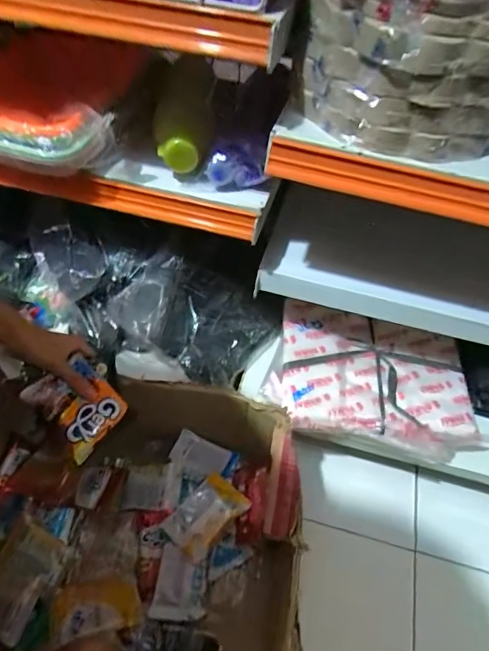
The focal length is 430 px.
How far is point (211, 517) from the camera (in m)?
0.59
